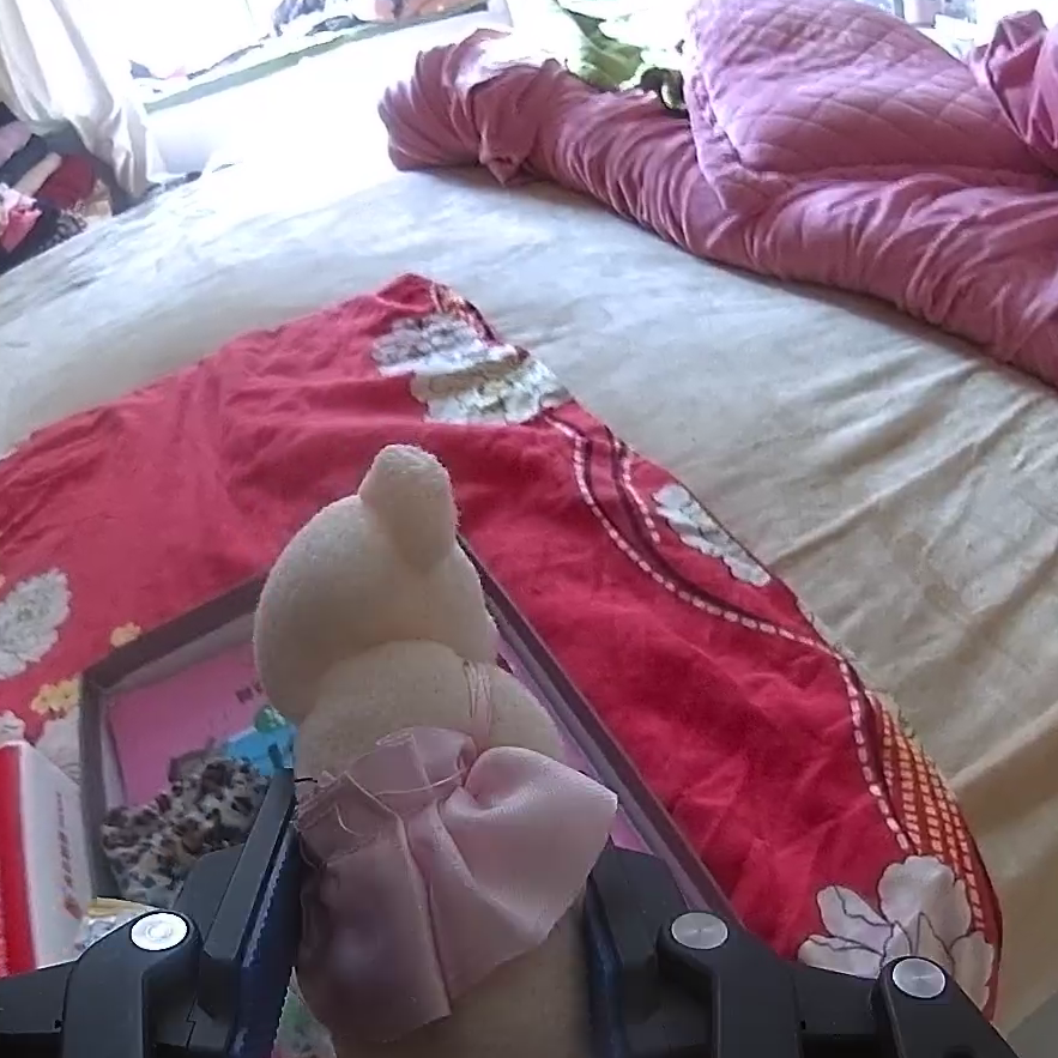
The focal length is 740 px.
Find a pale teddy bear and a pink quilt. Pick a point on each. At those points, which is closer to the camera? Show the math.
Pale teddy bear: at (441, 954), depth ≈ 8.1 cm
Pink quilt: at (901, 138), depth ≈ 48.8 cm
Compare the depths: 8.1 < 48.8
Answer: pale teddy bear
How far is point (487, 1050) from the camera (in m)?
0.08
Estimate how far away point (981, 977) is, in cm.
20.4
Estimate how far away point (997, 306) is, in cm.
39.5
